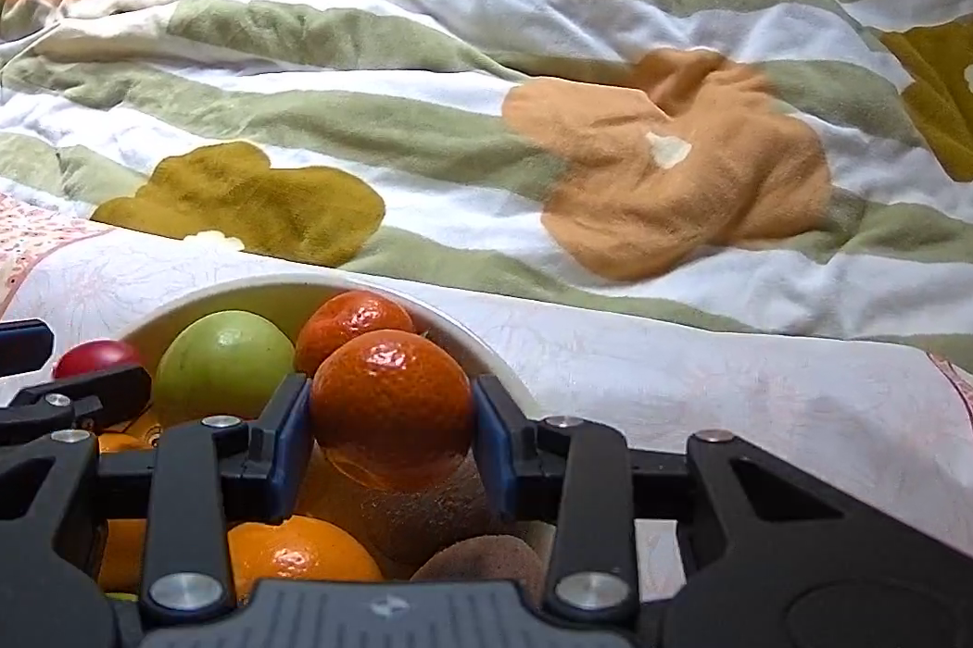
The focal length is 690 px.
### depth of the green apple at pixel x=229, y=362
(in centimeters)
It's roughly 21.8 cm from the lens.

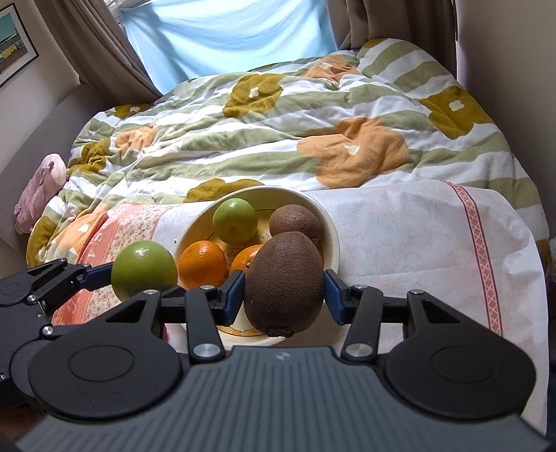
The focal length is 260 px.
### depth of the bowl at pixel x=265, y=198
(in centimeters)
It's roughly 33.1 cm from the lens.

